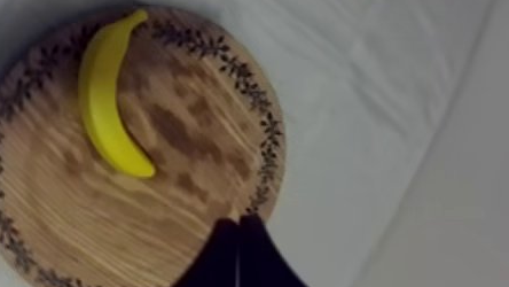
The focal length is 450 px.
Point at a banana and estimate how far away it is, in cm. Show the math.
Position in the image: (116, 146)
Opposite edges: (111, 24), (118, 169)
Span in pixels = √((118 − 111)² + (169 − 24)²) = 145 px
Real span ≈ 11.8 cm
Distance from the camera = focal length × real span ÷ span in pixels = 450 × 11.8 ÷ 145 = 36.6 cm
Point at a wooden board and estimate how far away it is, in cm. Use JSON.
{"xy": [100, 231], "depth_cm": 39.3}
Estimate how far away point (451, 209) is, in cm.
54.5
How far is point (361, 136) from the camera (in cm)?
52.5
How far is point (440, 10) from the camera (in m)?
0.541
